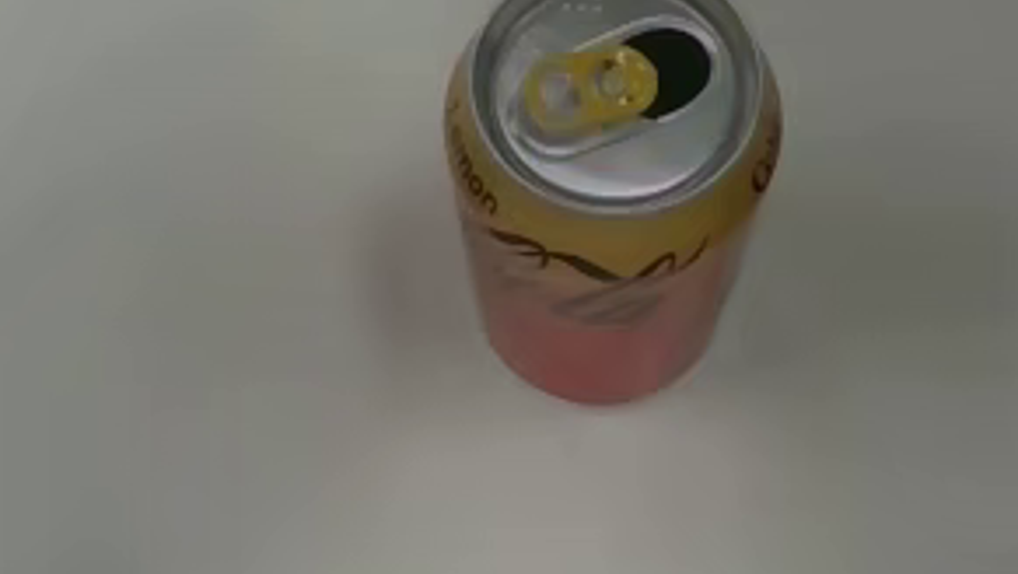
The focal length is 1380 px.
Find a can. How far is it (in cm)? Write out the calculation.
Position in the image: (610, 166)
Opposite edges: (445, 115), (746, 228)
Apparent span = sqrt((746 - 445)**2 + (228 - 115)**2) = 322 px
Physical span ~ 6.3 cm
Distance from the camera = focal length * physical span / apparent span = 1380 * 6.3 / 322 = 27.0 cm
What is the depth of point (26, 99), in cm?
40.0
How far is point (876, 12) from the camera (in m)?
0.393
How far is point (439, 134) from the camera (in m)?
0.390
